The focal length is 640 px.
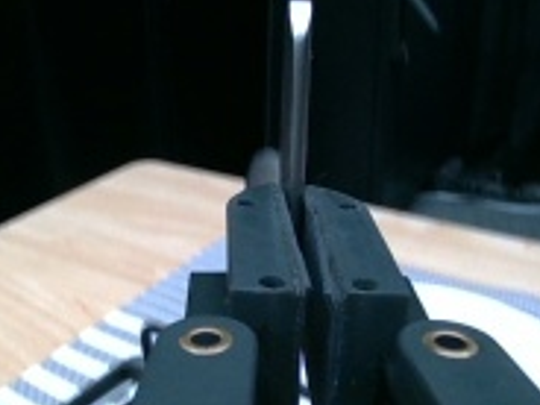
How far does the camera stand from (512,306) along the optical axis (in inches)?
16.58

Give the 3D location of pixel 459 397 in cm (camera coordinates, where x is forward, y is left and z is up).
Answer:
(6.2, -1.8, -1.9)

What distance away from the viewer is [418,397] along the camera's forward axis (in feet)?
0.22

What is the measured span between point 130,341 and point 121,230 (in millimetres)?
162

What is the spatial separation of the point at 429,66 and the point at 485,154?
48.4 centimetres

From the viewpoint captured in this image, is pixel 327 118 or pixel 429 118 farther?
pixel 429 118

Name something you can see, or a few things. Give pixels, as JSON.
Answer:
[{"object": "handle", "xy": [297, 89]}]

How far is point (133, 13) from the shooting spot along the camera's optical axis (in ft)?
4.78

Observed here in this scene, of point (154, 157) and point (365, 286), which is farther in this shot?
point (154, 157)

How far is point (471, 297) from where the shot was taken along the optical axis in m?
0.40

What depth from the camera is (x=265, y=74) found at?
1.46m

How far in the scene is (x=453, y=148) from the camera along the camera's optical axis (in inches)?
83.52

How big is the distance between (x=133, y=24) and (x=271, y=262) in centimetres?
148.7

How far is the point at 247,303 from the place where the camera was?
0.08m

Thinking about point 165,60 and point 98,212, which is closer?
point 98,212

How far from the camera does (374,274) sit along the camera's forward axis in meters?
0.08

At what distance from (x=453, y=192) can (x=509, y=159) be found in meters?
0.20

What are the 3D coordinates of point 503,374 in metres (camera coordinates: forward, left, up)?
(0.066, -0.024, -0.018)
